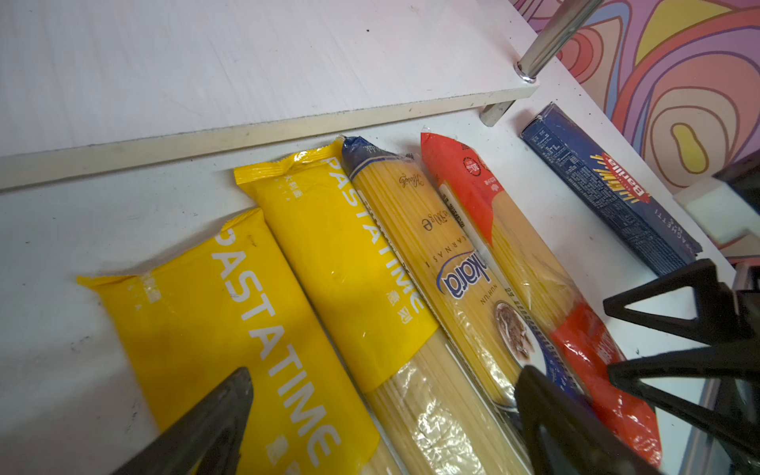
Left or right: which way must the jaws travel to line up with the yellow bag seen at (353,288)? Answer: Left
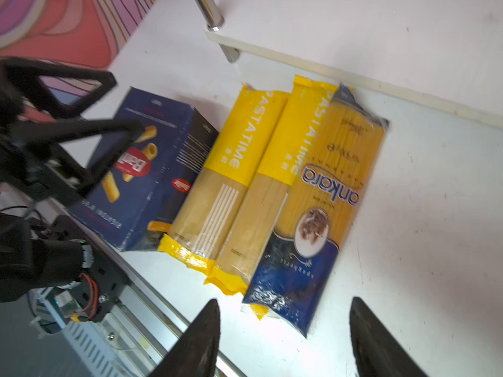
Left or right: which way must the jaws travel to line up with the rigatoni box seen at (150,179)? Answer: Left
